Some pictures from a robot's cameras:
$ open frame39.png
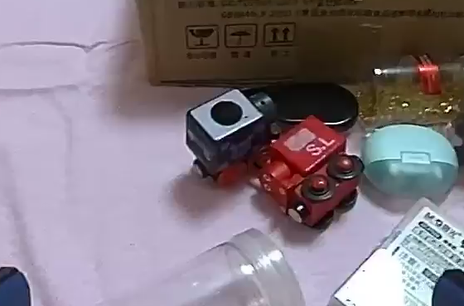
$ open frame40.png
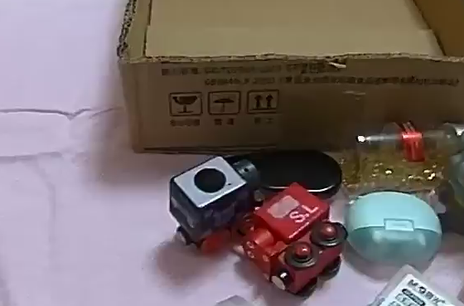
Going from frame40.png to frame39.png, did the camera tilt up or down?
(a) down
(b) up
a
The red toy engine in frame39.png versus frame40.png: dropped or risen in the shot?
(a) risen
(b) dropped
a
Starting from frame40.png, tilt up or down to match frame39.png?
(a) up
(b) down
b
